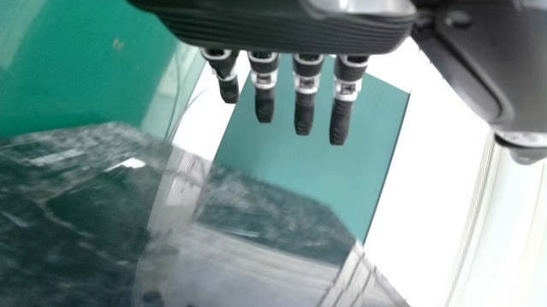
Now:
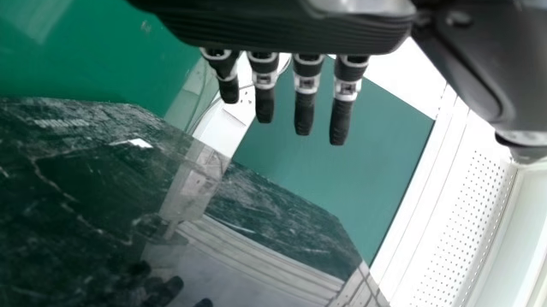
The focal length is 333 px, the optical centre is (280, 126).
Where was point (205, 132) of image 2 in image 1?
[185, 135]
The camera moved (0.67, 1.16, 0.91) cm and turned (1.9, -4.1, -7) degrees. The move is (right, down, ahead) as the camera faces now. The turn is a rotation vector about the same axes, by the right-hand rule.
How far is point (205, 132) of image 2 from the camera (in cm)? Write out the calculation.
Match in image 1: (185, 135)
Lens distortion: small
Corrected for the turn = (185, 135) rotated by (-1.9, 4.1, 7) degrees = (209, 136)
Parallax in x = 209 - 205 = 4 px, too small to triangulate
Estimated depth ≈ 87.7 cm
